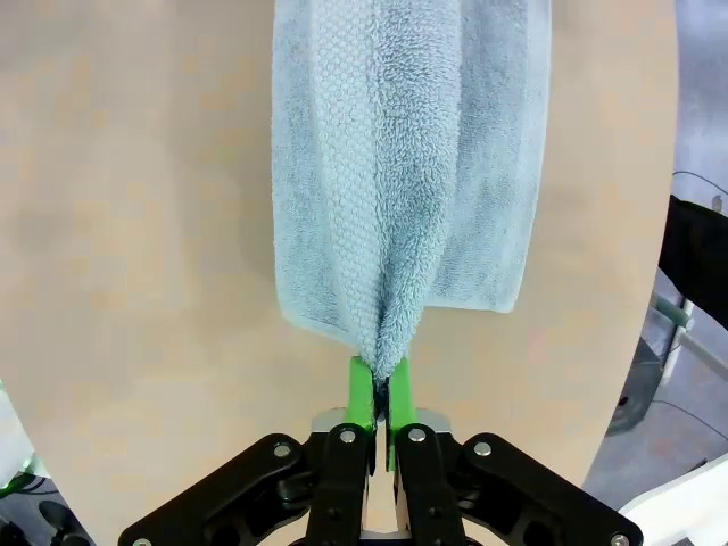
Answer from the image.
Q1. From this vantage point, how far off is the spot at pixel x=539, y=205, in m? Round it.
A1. Approx. 0.26 meters

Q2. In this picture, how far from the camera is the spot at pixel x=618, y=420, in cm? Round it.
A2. Approx. 101 centimeters

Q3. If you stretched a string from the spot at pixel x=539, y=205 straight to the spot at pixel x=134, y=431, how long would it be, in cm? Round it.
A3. Approx. 37 centimeters

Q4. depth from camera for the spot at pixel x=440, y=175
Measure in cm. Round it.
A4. Approx. 13 centimeters

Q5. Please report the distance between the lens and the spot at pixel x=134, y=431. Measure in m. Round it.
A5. Approx. 0.30 meters

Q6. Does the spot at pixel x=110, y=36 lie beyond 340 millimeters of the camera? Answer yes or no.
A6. No

